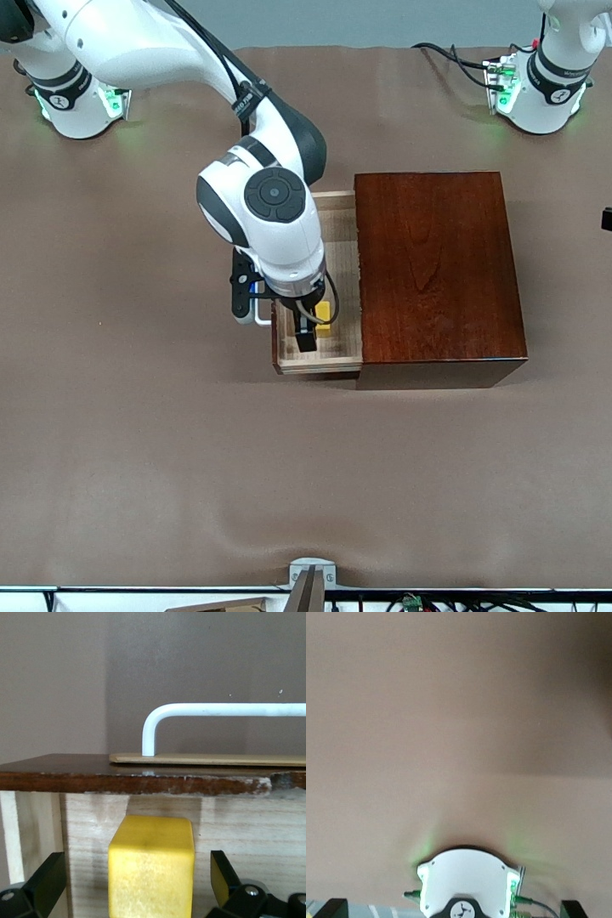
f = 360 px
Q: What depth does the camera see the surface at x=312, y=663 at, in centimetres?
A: approx. 41.6 cm
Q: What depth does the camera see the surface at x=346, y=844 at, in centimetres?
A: approx. 65.2 cm
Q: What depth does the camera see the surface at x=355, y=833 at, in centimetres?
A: approx. 62.5 cm
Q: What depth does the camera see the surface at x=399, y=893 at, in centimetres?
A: approx. 75.5 cm
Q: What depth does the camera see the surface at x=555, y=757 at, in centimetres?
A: approx. 46.9 cm
